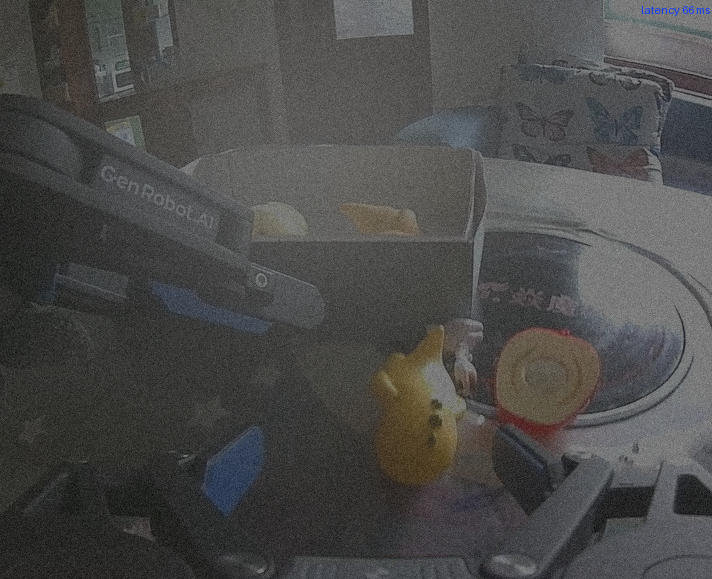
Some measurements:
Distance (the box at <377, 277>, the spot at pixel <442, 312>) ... 42 millimetres
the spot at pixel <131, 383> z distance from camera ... 264 millimetres
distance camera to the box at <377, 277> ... 251 millimetres
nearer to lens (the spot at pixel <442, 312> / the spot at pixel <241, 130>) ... The spot at pixel <442, 312>
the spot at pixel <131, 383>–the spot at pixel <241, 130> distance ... 2598 millimetres
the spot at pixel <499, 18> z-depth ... 1662 millimetres
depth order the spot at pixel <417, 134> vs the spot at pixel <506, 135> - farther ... The spot at pixel <506, 135>
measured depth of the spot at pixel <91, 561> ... 50 millimetres
